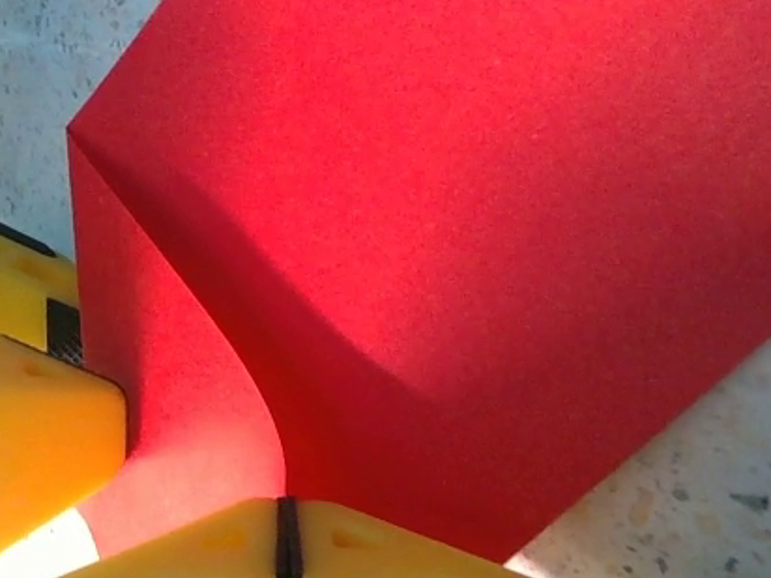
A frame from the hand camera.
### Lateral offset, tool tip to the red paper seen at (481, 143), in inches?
right 0.9 inches

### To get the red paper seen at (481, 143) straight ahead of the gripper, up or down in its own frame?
up

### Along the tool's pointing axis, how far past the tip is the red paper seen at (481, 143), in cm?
1.4 centimeters

